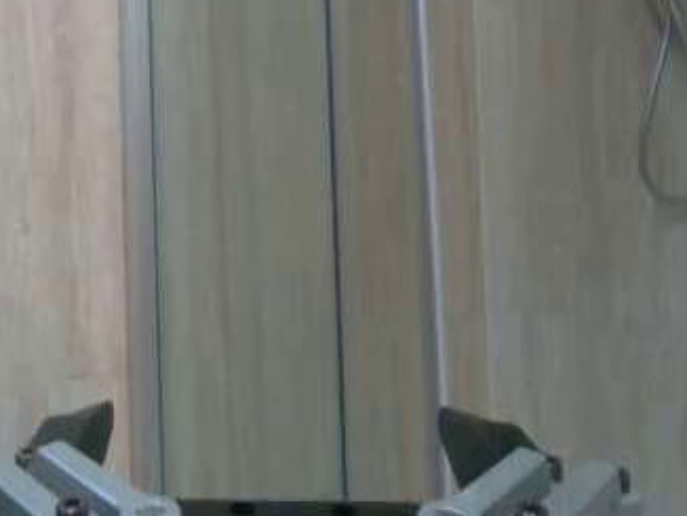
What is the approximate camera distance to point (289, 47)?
751 millimetres

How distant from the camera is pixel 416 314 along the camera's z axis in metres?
0.674

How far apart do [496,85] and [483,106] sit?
0.044 metres

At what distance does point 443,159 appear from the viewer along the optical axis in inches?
56.61

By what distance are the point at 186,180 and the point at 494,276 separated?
808mm

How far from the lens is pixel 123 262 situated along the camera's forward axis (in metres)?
0.950

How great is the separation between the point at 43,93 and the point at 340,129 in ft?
1.426

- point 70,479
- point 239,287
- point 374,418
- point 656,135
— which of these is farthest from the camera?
point 656,135

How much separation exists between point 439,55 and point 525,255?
13.83 inches

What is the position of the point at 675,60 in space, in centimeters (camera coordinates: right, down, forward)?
(57.1, -26.3, 129.2)

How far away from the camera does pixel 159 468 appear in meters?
0.934

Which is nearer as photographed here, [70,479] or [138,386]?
[70,479]

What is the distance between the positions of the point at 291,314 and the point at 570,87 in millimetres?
871

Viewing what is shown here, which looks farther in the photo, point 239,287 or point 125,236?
point 125,236

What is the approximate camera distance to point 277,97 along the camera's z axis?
768mm

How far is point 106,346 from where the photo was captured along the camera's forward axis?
0.934 m

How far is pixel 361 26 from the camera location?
27.36 inches

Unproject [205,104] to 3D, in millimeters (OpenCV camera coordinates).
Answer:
(-179, -148, 864)

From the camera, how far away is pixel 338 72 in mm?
704

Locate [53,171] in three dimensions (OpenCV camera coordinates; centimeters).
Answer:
(-39.1, -8.6, 88.2)

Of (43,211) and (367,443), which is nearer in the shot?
(367,443)

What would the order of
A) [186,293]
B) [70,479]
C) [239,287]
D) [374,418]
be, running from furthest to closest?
[186,293]
[239,287]
[374,418]
[70,479]

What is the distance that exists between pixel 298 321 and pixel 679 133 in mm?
853
